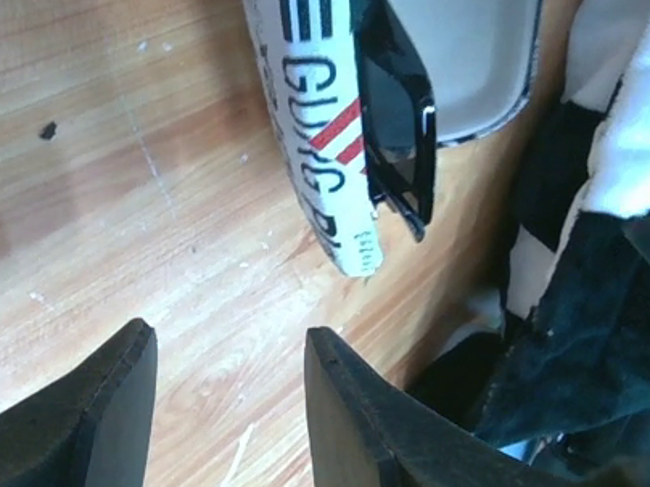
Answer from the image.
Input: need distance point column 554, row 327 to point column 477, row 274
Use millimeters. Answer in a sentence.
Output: The straight-line distance between point column 554, row 327 and point column 477, row 274 is 99 mm.
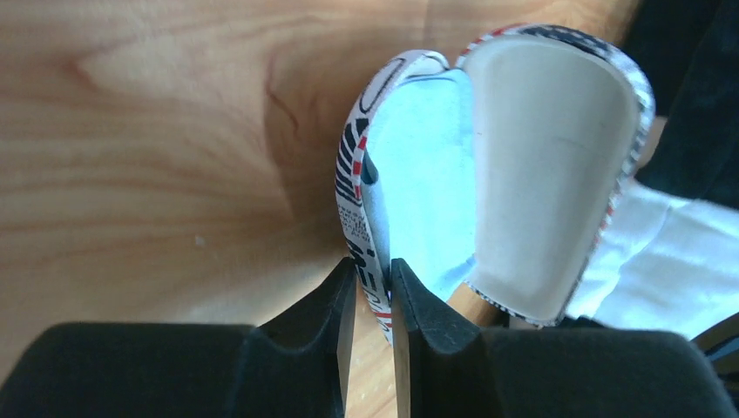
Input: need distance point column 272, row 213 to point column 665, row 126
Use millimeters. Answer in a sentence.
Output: The straight-line distance between point column 272, row 213 and point column 665, row 126 is 281 mm.
